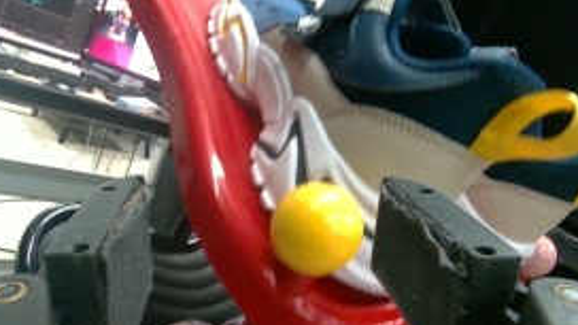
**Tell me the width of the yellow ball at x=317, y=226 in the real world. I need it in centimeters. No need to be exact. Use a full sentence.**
The real width of the yellow ball at x=317, y=226 is roughly 3 centimeters.

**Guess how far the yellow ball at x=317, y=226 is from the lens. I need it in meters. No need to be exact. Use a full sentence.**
The camera sees the yellow ball at x=317, y=226 at a depth of 0.15 meters.

